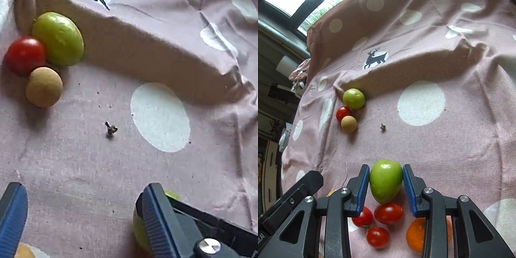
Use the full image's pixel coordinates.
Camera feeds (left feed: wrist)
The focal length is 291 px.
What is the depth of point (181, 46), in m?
0.269
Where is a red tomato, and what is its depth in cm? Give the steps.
Location: (25, 56)
Edge pixels: (6, 66), (43, 45)
Span in the image = sqrt((43 - 6)^2 + (66 - 45)^2) = 43 px
Physical span ≈ 3.0 cm
Depth = focal length * physical span / span in the image = 291 * 3.0 / 43 = 20.3 cm
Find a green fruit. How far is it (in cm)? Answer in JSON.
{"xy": [58, 37], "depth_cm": 20.7}
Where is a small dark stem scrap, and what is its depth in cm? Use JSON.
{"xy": [113, 130], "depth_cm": 21.6}
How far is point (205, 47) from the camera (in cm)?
32.1
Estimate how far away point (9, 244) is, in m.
0.091
